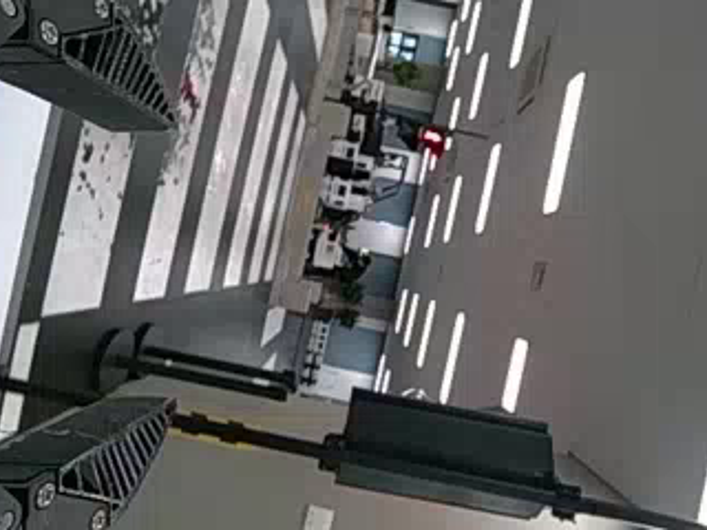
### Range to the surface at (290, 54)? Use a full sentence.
The surface at (290, 54) lies at roughly 459.9 cm from the camera.

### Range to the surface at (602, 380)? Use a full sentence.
The surface at (602, 380) lies at roughly 290.0 cm from the camera.

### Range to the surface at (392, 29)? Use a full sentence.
The surface at (392, 29) lies at roughly 1032.6 cm from the camera.

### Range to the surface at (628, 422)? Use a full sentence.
The surface at (628, 422) lies at roughly 256.5 cm from the camera.

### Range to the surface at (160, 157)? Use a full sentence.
The surface at (160, 157) lies at roughly 239.7 cm from the camera.

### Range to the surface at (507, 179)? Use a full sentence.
The surface at (507, 179) lies at roughly 581.2 cm from the camera.

